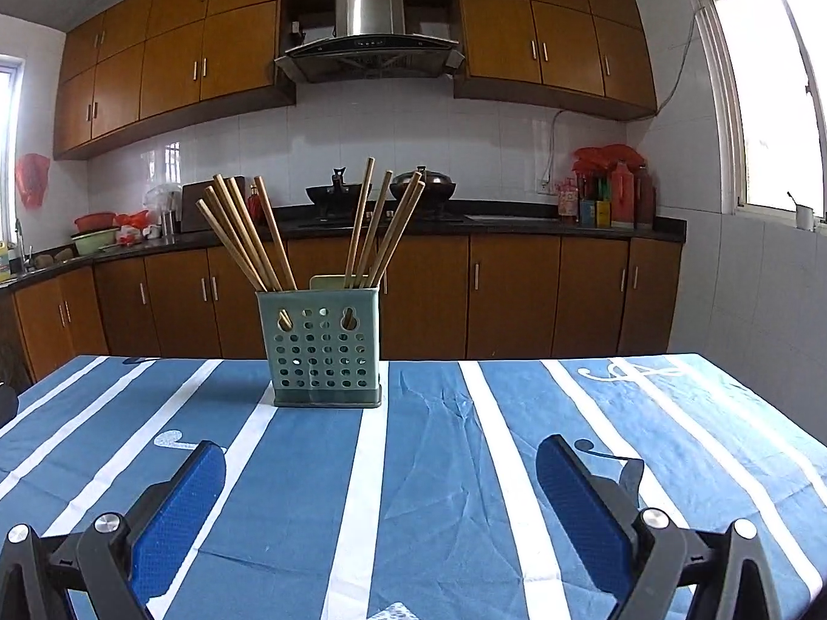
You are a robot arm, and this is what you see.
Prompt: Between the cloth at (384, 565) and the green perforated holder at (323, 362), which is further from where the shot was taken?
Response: The farther one is the green perforated holder.

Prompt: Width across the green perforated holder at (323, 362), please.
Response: It measures about 12.9 cm.

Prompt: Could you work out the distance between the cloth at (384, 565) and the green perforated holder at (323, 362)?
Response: I get 24.2 cm.

